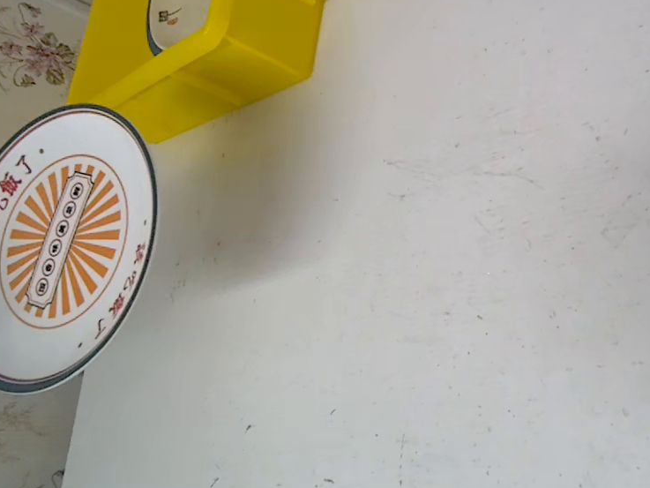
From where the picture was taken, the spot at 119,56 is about 0.791 m away.
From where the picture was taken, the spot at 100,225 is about 0.426 m away.
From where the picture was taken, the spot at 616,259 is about 0.264 m away.
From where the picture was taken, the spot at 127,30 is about 0.798 m away.
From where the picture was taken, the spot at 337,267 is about 0.444 m away.
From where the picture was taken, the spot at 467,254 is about 0.342 m away.
